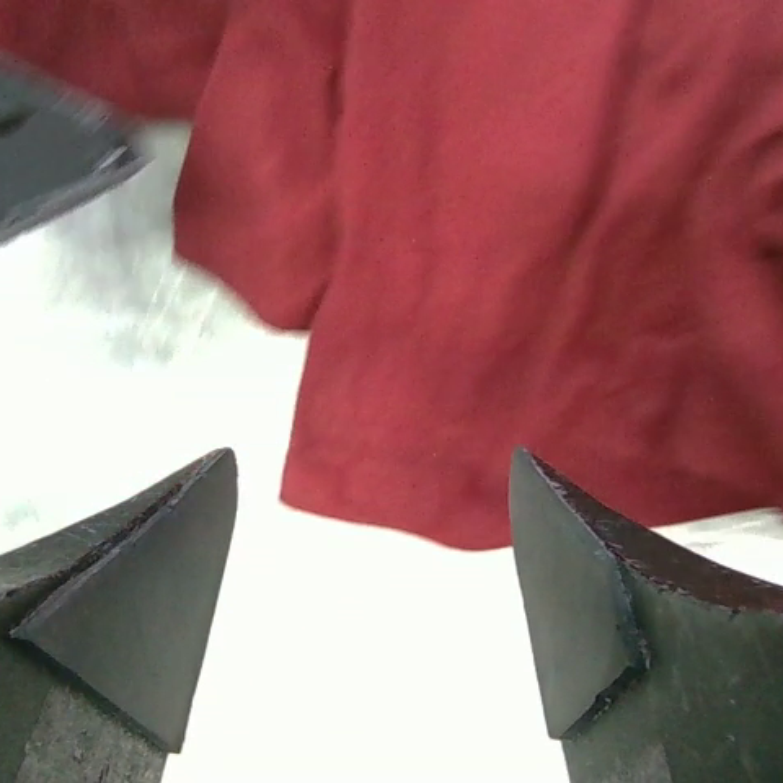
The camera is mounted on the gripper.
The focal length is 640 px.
Operator: How far does the TCP still need to travel forward to reach the level of the maroon cloth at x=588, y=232 (cm)? No need to be exact. Tell me briefly.
Robot: Still 10 centimeters.
Operator: Left or right: where is the maroon cloth relative to the jaws? Tell me briefly.
Robot: Right, no doubt.
